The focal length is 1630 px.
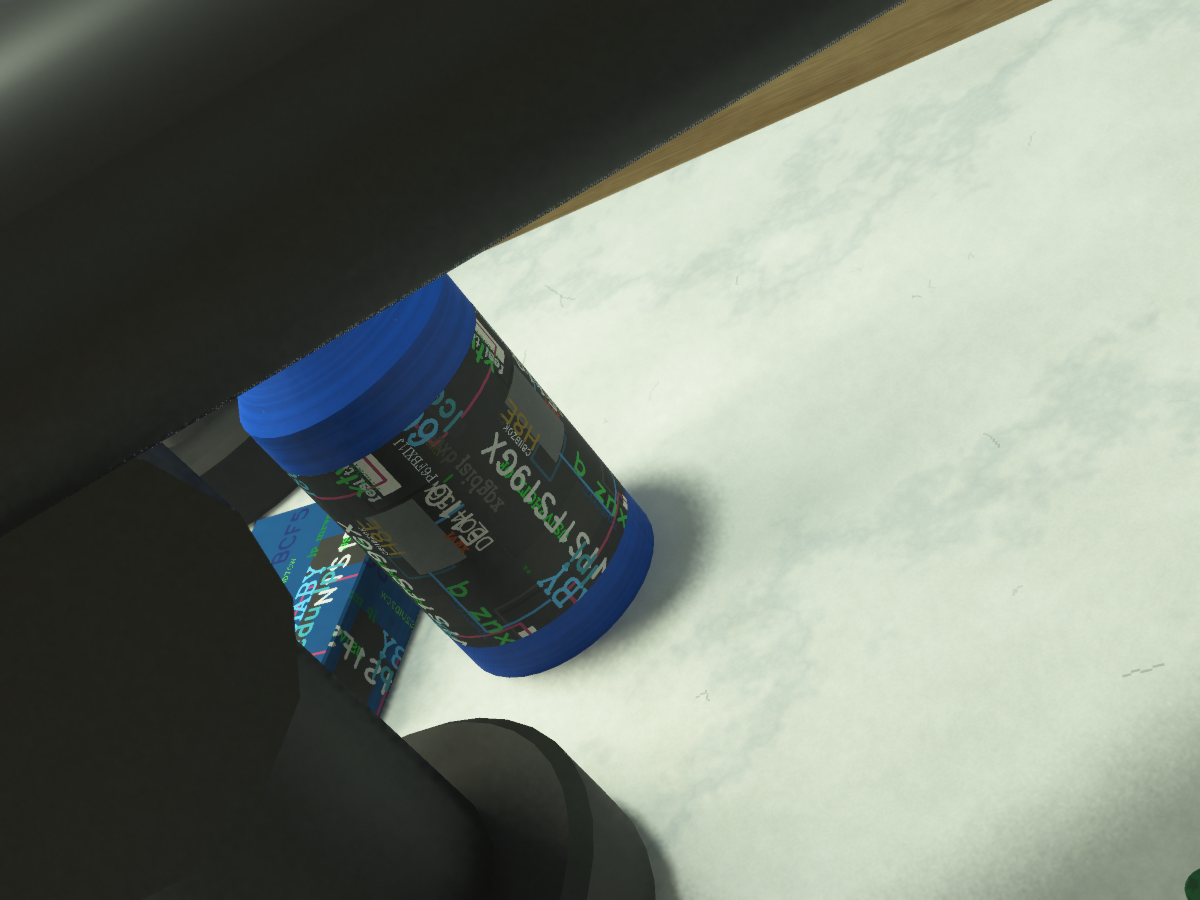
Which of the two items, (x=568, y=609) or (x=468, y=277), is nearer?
(x=568, y=609)

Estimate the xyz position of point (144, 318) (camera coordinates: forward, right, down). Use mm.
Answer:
(227, -63, -18)

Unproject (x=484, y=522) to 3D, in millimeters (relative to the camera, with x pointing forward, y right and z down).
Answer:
(438, -31, 19)

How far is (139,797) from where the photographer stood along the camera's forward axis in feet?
0.962

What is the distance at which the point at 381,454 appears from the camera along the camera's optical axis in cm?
42.0

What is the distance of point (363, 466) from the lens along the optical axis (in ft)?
1.385

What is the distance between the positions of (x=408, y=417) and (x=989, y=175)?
0.213 m

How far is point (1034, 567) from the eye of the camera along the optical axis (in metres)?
0.392

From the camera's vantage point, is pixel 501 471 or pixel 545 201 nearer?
pixel 545 201

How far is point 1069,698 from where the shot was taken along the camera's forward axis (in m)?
0.360

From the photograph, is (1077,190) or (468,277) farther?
(468,277)

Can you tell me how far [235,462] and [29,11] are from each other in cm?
40.2

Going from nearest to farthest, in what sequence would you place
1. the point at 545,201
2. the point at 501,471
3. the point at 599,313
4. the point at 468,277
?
the point at 545,201
the point at 501,471
the point at 599,313
the point at 468,277

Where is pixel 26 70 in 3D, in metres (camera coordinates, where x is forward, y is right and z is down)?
(0.220, -0.078, -0.051)

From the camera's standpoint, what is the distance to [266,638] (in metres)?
0.298

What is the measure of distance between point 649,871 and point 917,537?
0.362 ft

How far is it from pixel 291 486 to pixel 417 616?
127mm

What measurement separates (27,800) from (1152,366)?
0.941 feet

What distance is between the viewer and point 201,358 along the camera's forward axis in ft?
0.769

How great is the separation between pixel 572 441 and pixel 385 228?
0.233 m

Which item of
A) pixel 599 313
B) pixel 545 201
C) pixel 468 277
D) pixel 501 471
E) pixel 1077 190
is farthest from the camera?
pixel 468 277

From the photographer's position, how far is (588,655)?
1.524 feet

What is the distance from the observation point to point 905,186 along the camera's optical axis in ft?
1.767
